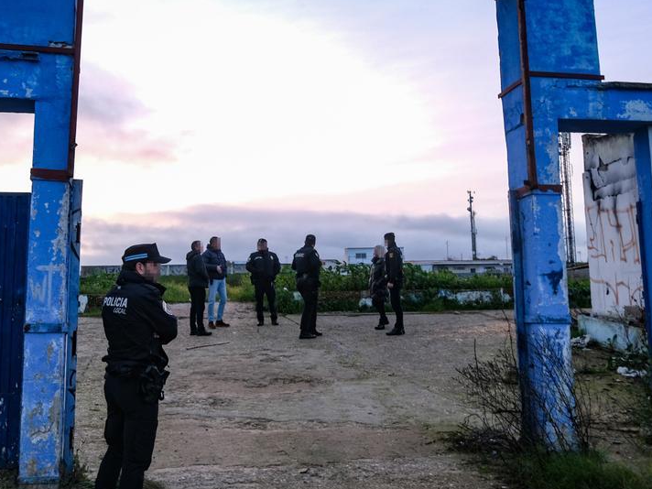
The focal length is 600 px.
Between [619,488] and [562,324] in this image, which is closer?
[619,488]

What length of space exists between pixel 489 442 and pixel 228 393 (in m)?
3.27

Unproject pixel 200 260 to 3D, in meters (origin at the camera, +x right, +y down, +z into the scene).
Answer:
(-2.39, 0.30, 11.26)

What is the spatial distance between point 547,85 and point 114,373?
465 cm

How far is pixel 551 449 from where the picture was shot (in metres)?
5.37

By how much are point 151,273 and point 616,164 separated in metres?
8.05

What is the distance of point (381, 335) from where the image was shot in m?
12.1

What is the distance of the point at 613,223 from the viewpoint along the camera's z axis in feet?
32.5

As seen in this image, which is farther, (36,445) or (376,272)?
(376,272)

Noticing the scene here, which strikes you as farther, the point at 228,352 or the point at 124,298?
the point at 228,352

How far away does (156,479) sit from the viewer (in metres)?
4.84

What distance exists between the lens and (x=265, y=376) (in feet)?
27.7

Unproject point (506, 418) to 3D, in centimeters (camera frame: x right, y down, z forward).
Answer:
(164, 160, 577)

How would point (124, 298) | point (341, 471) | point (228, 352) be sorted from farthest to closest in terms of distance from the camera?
point (228, 352), point (341, 471), point (124, 298)

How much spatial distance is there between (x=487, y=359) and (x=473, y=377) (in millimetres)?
3744

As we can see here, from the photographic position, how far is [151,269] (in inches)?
172

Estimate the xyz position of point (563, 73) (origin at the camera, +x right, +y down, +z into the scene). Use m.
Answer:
(2.27, -1.64, 5.94)

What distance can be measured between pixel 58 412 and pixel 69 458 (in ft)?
1.38

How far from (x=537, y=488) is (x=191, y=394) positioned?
13.8 feet

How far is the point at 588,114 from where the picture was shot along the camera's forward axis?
594cm

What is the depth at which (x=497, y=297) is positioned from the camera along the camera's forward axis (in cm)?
1759

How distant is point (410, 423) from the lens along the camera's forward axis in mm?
6571

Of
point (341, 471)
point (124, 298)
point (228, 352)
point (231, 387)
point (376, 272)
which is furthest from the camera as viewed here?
point (376, 272)
